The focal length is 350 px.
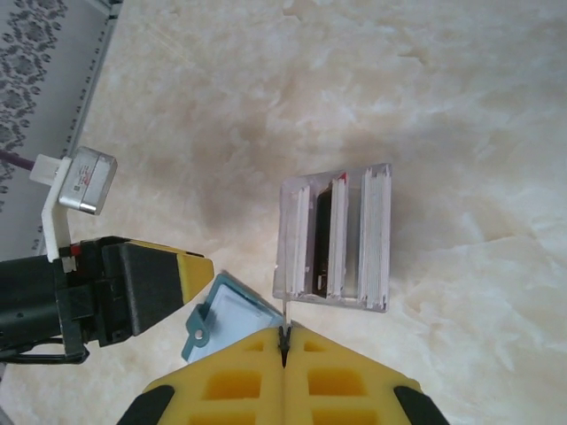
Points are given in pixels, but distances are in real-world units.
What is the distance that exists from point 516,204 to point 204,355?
1.034 ft

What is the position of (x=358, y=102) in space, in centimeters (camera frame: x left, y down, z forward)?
(-7.2, -10.9, 33.3)

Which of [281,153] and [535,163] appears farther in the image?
[281,153]

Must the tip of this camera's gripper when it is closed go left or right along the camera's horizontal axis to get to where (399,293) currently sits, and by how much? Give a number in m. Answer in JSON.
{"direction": "right", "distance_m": 0.094}

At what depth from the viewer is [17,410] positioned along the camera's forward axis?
526mm

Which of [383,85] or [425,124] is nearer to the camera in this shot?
[425,124]

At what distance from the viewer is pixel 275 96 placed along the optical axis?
0.384 meters

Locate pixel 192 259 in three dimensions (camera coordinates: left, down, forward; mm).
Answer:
(64, 31, 245)

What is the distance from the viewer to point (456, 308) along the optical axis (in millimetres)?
263

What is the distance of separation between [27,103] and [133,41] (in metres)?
0.225

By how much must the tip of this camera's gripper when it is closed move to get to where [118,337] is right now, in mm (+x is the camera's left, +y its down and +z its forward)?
(107, 43, 128)

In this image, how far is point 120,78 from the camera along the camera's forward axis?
545mm

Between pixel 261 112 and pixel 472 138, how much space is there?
0.216m

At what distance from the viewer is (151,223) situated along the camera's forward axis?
17.65 inches

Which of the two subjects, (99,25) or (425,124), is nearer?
(425,124)

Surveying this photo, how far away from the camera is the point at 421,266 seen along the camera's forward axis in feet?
0.921

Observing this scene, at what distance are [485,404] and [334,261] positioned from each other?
5.76 inches

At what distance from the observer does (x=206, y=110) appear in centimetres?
43.5

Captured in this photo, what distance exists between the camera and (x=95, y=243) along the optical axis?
228 mm

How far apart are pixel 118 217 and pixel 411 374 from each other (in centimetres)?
41.4

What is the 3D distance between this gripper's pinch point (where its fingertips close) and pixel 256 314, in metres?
0.252

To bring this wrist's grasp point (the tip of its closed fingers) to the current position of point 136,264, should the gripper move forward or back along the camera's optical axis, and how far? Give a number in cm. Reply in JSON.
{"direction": "forward", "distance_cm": 12.9}

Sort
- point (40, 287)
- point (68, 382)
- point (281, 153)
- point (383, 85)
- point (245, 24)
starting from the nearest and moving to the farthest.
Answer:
point (40, 287)
point (383, 85)
point (281, 153)
point (245, 24)
point (68, 382)

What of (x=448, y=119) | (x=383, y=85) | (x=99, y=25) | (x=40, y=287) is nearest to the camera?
(x=40, y=287)

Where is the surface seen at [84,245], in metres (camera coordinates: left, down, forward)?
(0.130, 0.019, 0.225)

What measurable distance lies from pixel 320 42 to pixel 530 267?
0.287 m

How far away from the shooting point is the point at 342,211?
0.251 metres
